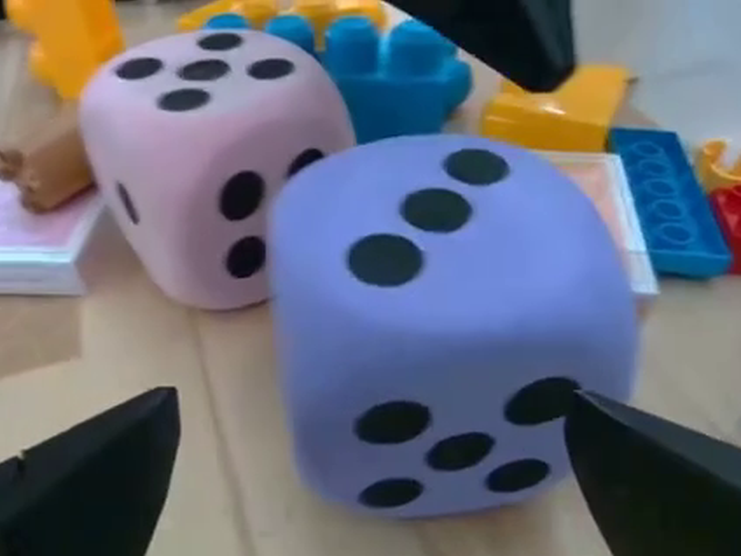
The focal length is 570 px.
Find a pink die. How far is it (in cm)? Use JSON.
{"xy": [214, 111], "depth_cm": 17.5}
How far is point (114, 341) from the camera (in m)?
0.216
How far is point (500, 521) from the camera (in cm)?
16.2
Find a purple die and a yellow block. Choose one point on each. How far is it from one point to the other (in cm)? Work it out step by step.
Purple die: pixel (455, 306), depth ~ 11.1 cm
Yellow block: pixel (556, 121), depth ~ 25.9 cm
Difference in the image plane ~ 11.8 cm
Depth difference = 25.9 - 11.1 = 14.8 cm
Total distance = sqrt(difference in the image plane**2 + depth difference**2) = sqrt(11.8**2 + 14.8**2) = 18.9 cm
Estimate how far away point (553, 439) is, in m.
0.135
